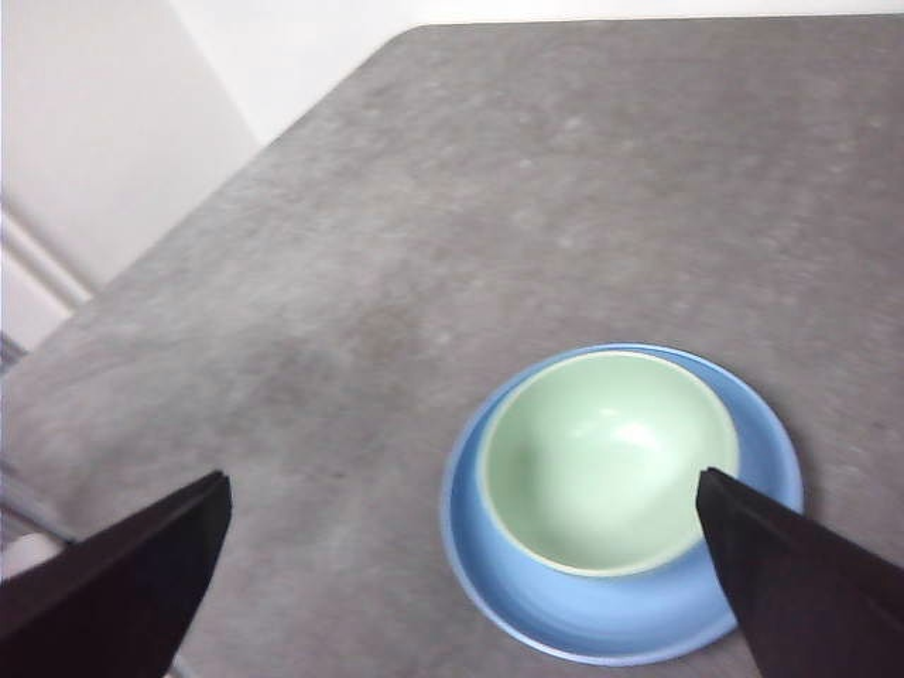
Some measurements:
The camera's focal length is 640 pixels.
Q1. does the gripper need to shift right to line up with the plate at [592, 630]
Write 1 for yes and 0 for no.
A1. 1

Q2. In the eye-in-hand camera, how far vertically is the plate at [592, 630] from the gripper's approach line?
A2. About 19.5 cm down.

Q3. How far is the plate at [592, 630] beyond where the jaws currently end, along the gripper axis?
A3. It's 15.5 cm.

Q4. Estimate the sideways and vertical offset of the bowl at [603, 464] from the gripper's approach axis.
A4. Go 8.7 cm to the right and 14.6 cm down.

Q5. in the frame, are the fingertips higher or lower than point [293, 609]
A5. The fingertips are higher in the frame.

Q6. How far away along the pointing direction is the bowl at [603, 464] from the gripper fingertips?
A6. Approx. 23.9 cm.

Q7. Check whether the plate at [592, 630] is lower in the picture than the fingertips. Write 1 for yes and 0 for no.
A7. 1.

